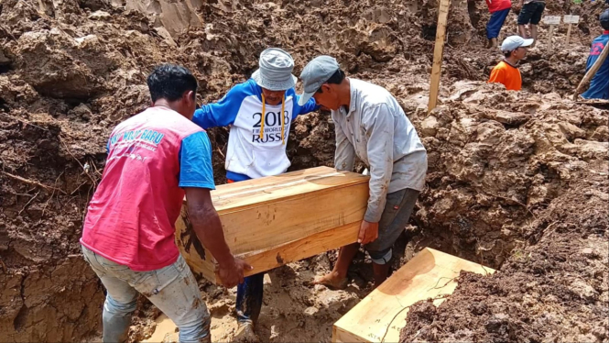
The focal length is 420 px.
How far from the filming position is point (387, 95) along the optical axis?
2703 mm

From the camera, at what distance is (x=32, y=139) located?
10.7 feet

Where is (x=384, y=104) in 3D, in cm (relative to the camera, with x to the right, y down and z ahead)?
(49, -42, 257)

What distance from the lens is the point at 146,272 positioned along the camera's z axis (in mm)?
2094

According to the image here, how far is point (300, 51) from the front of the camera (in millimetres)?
5352

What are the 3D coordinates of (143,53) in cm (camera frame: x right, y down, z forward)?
(-171, -125, 441)

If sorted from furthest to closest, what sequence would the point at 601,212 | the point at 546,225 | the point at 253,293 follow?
the point at 253,293 → the point at 546,225 → the point at 601,212

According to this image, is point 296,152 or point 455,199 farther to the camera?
point 296,152

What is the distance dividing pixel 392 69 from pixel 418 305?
3.76 metres

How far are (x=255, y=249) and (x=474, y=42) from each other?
6557 millimetres

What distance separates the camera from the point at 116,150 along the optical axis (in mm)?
2045

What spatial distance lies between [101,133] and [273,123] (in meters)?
1.59

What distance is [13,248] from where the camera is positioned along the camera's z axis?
9.98ft

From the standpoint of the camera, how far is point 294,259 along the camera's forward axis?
102 inches

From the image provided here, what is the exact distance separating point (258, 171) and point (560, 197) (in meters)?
2.06

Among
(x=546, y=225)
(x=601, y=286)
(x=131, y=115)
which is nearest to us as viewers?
(x=601, y=286)

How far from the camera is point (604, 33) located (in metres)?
5.07

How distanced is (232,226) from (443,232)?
6.82ft

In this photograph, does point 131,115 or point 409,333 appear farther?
point 131,115

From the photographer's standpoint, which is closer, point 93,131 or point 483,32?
point 93,131

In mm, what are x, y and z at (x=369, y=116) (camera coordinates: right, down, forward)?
(403, -337, 2574)

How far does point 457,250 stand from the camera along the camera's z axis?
11.4 feet

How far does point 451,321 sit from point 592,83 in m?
4.35
